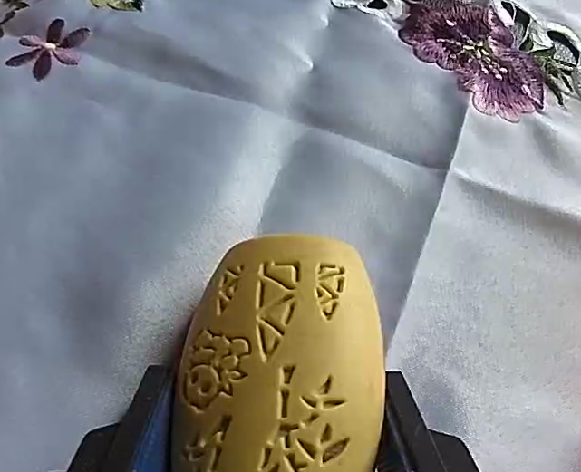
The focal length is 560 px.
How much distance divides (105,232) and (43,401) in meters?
0.047

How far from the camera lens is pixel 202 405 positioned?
0.332 feet

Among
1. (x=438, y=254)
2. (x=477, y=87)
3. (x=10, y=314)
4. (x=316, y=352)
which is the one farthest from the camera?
(x=477, y=87)

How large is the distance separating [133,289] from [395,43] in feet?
0.403

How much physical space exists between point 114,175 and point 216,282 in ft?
0.169

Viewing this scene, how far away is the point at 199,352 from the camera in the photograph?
0.108 m

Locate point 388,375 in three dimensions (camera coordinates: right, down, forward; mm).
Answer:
(21, 30, 114)

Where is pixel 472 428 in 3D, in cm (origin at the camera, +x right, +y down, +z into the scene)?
(4.4, 4.6, 12.3)

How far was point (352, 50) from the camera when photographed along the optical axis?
182mm

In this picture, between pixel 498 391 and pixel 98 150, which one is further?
pixel 98 150

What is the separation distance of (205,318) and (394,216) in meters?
0.063

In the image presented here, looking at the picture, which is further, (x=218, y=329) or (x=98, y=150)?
(x=98, y=150)

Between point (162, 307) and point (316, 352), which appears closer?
point (316, 352)

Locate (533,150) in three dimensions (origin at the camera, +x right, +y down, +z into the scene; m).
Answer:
(0.079, -0.028, 0.168)

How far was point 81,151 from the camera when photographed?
0.150 metres

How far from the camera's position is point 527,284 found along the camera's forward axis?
144 millimetres

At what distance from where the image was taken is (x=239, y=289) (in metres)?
0.113

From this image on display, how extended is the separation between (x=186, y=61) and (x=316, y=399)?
0.119 m

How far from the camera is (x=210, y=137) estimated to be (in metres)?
0.157

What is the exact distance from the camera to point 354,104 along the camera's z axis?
6.67 inches

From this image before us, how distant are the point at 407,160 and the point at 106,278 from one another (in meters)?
0.090

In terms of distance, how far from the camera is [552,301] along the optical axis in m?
0.142

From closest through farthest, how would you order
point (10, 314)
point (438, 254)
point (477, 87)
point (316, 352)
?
point (316, 352)
point (10, 314)
point (438, 254)
point (477, 87)
